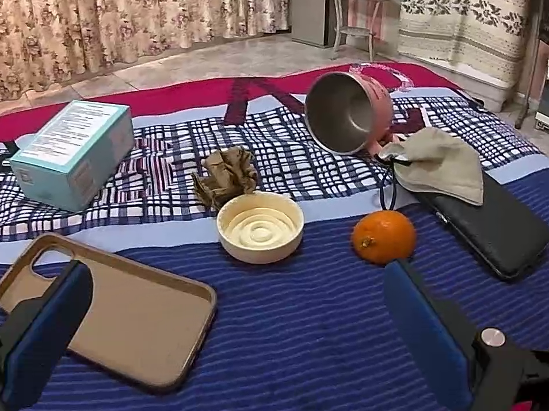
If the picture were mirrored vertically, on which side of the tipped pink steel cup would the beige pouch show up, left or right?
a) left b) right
b
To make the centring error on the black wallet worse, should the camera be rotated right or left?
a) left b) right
a
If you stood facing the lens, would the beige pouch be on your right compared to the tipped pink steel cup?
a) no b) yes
a
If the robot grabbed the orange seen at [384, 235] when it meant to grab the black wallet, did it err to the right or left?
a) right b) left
b
